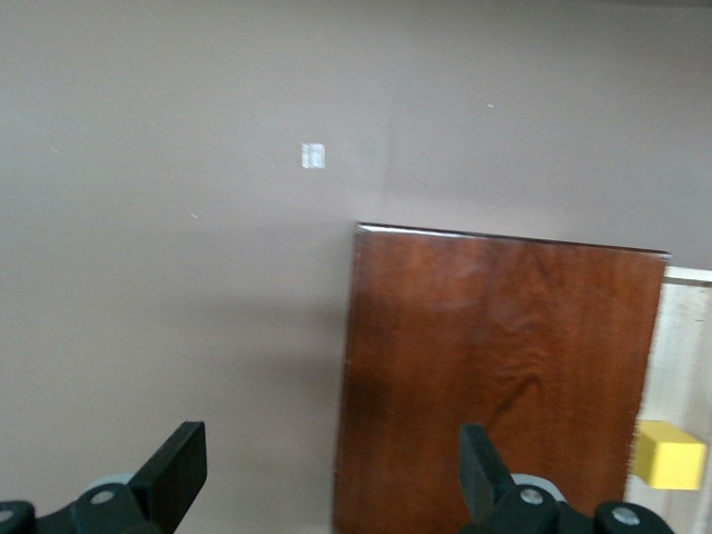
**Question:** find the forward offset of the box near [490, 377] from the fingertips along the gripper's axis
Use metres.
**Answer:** about 0.191m

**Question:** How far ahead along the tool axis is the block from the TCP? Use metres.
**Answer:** about 0.247m

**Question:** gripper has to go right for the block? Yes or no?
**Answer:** yes

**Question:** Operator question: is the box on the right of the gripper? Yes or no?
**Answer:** yes

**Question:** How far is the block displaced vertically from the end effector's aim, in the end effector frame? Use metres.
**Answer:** 0.144m down

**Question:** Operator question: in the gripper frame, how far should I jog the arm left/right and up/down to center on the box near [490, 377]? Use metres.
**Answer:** 0.118m right / 0.043m down

